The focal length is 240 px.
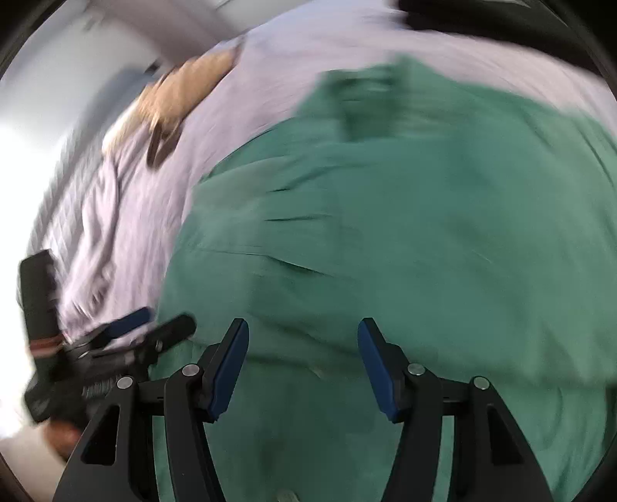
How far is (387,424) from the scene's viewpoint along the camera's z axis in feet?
0.34

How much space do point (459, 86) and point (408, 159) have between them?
0.10m

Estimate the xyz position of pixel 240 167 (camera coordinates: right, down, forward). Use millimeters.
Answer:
(-63, -98, 233)

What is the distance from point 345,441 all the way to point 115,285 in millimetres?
536

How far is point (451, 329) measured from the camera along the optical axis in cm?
10.2

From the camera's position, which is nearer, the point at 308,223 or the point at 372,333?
the point at 372,333

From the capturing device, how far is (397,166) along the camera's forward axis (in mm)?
143

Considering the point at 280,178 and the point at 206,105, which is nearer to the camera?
the point at 280,178

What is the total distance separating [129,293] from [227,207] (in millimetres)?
292

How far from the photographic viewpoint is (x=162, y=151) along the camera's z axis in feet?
1.58

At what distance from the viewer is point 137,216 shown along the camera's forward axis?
457 millimetres

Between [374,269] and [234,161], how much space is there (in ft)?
0.67

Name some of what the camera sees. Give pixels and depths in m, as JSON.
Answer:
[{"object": "tan garment", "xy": [181, 92], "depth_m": 0.477}]

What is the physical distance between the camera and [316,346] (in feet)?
0.45

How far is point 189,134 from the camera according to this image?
1.444ft

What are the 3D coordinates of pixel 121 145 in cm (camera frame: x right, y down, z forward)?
(-69.0, -44.3, 63.1)

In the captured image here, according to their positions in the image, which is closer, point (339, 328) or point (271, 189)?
point (339, 328)

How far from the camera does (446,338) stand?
0.336 feet
